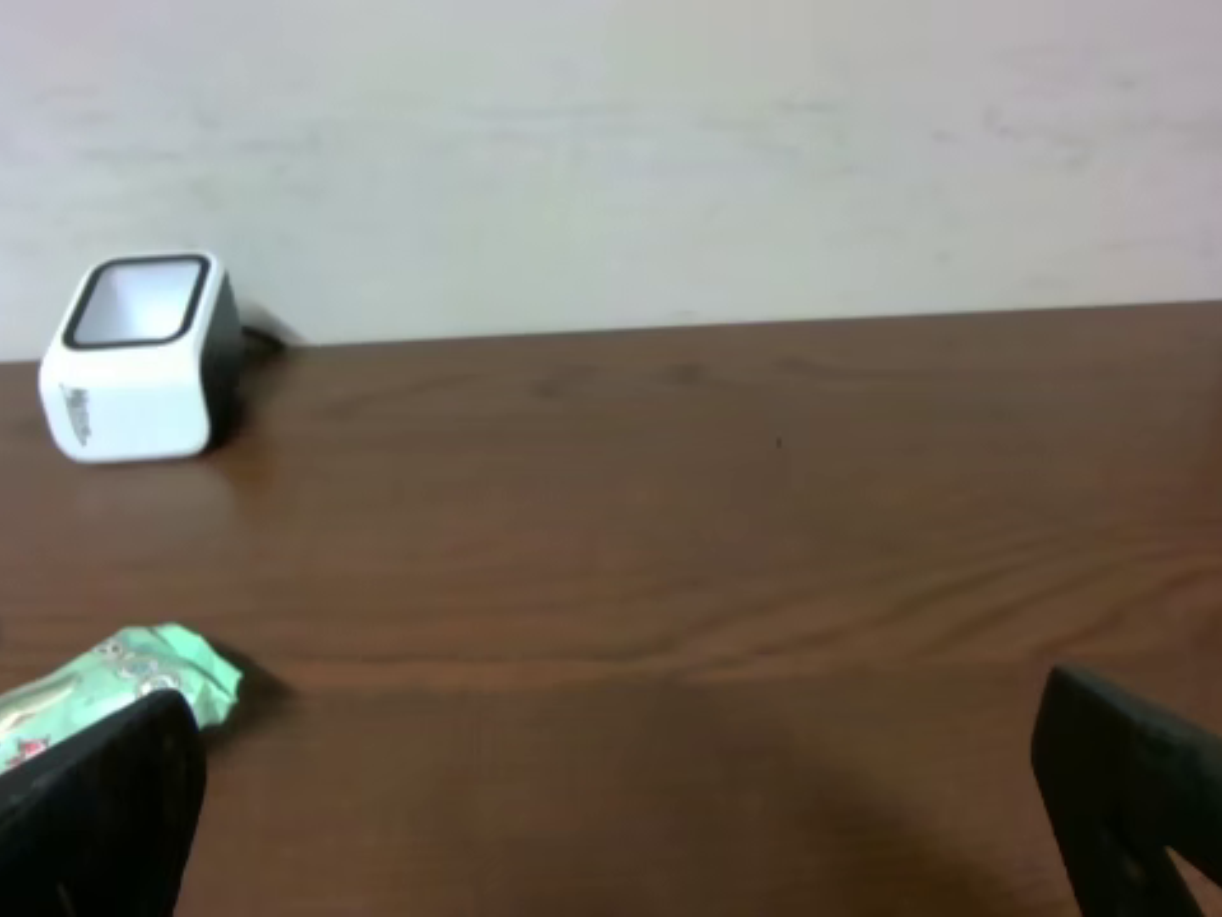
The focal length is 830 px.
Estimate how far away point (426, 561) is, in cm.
37.7
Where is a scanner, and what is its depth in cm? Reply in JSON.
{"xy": [136, 355], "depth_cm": 43.7}
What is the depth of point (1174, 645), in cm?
31.5
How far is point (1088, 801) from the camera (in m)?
0.086
